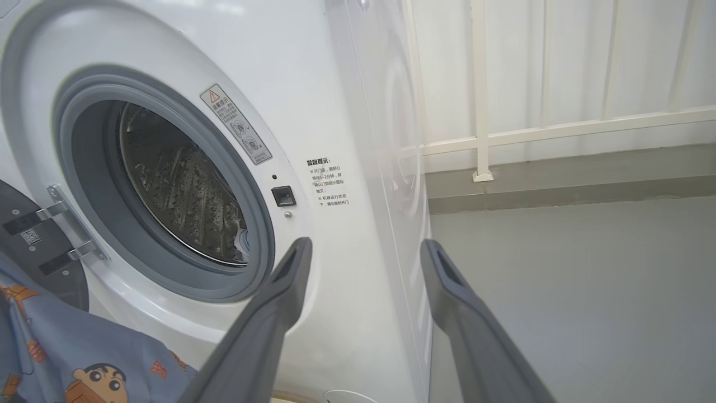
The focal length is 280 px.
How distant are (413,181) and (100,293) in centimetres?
61.8

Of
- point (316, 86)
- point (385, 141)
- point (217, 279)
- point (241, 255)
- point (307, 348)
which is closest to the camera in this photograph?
point (316, 86)

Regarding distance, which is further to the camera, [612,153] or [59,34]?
[612,153]

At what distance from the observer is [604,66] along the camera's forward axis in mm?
822

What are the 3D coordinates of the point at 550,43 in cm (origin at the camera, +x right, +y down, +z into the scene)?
(59.5, -48.3, 82.5)

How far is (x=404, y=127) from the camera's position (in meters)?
0.429

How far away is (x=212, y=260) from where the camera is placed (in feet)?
1.659

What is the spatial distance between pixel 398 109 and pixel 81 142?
439mm

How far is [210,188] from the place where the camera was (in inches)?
27.25

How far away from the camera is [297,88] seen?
21.9cm

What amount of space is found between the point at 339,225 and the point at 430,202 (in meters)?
0.827

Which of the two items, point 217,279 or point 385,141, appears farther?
point 217,279

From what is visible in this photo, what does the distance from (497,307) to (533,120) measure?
0.667m

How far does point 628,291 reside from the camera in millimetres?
595

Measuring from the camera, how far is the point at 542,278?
69.3cm

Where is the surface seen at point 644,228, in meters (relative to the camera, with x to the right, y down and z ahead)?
(0.823, 0.081, 0.754)

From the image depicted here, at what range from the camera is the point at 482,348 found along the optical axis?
0.199 ft

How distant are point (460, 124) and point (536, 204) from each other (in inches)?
15.42

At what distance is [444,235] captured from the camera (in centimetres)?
94.7

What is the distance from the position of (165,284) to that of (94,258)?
5.67 inches

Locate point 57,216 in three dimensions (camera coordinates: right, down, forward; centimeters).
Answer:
(-46.5, 2.5, 40.2)

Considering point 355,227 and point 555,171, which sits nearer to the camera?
point 355,227

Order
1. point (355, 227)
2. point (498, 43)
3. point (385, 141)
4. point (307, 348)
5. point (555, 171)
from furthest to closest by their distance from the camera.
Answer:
point (555, 171), point (498, 43), point (307, 348), point (385, 141), point (355, 227)
